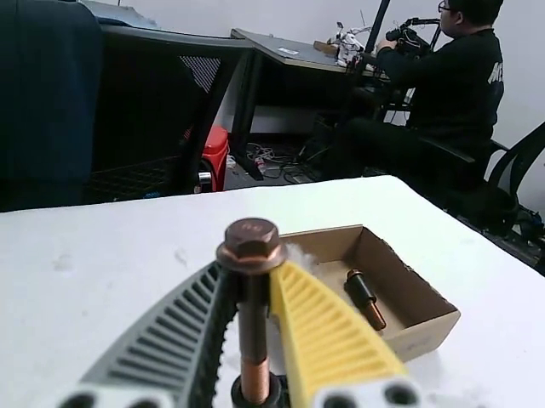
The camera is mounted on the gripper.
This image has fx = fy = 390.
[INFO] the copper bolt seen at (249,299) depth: 0.121 meters
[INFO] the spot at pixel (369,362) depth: 0.086 meters
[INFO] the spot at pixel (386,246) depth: 0.416 meters
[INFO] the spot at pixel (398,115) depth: 1.849 meters
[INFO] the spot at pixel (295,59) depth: 1.662 meters
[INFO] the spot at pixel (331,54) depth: 1.930 meters
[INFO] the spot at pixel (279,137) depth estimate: 2.102 meters
